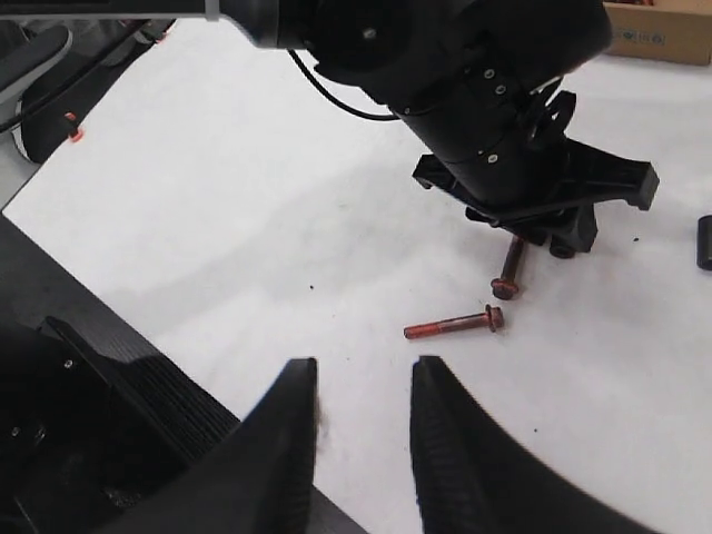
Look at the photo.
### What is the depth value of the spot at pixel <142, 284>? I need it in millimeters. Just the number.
535

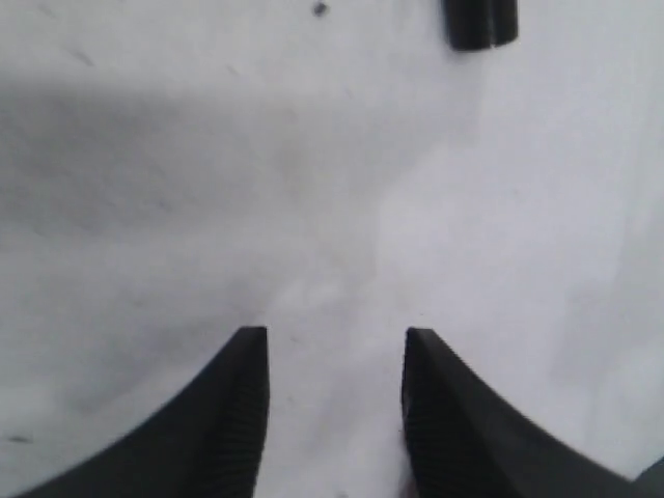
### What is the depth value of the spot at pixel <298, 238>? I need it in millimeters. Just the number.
130

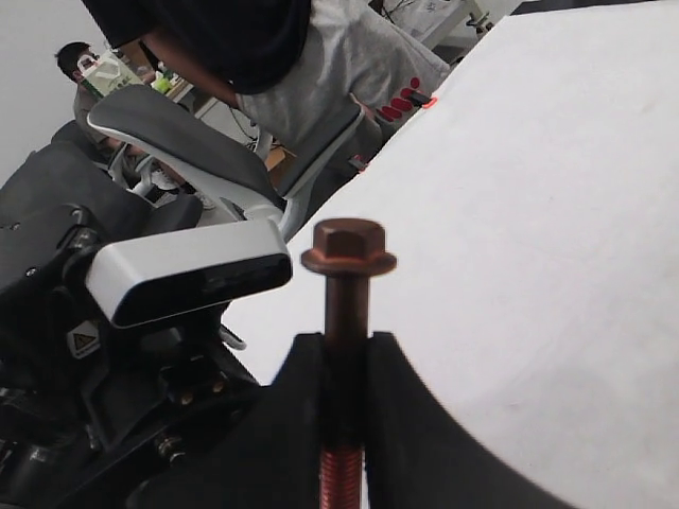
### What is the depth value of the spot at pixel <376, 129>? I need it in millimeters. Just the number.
1197

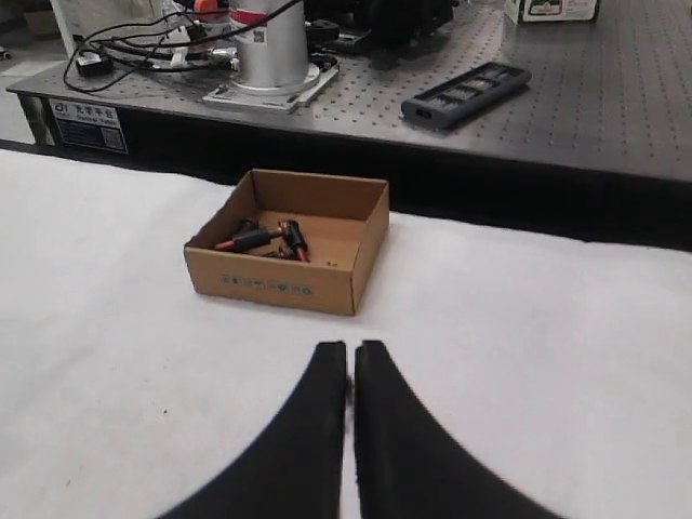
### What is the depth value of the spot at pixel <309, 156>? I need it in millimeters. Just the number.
613

